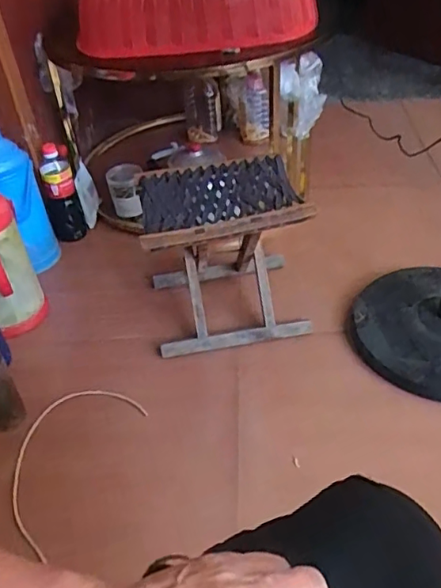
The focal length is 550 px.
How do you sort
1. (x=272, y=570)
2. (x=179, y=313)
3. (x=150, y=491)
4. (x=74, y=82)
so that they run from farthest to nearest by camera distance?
(x=74, y=82), (x=179, y=313), (x=150, y=491), (x=272, y=570)

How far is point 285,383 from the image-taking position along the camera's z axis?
103.7 cm

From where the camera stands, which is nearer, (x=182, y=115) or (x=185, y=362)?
(x=185, y=362)

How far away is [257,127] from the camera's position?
1783 millimetres

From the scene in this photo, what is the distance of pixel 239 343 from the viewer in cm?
112.6

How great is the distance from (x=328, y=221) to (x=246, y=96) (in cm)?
56.7

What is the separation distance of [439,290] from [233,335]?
434 millimetres

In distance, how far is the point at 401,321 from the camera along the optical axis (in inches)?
43.41

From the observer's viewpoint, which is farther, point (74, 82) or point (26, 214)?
point (74, 82)

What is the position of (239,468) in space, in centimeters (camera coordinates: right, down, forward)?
(3.2, 29.2, 94.3)

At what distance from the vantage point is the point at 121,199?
1402 mm

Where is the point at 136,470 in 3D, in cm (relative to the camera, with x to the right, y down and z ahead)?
(-14.6, 30.5, 97.4)

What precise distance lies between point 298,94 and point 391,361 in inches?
25.81

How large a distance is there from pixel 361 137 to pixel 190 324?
76.8cm

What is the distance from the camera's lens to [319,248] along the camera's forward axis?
57.26 inches

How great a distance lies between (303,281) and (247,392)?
18.44 inches

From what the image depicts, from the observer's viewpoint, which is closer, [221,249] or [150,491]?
[150,491]

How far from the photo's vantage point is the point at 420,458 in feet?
3.048

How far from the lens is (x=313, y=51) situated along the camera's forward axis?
123.9cm

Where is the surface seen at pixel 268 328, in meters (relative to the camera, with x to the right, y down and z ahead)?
(0.098, 0.069, 1.137)

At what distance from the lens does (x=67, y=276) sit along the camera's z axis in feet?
4.328

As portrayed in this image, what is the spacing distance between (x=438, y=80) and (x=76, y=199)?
162.8cm

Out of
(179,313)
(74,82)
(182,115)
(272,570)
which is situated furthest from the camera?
(182,115)
